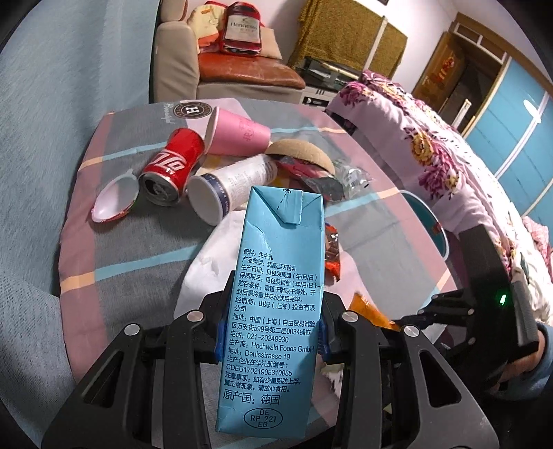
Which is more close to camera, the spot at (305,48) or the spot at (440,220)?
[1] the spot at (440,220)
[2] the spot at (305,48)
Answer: [1]
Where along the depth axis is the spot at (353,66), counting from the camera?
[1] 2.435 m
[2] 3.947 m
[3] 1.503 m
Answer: [3]
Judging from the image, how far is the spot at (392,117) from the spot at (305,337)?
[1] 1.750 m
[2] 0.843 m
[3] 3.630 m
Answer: [2]
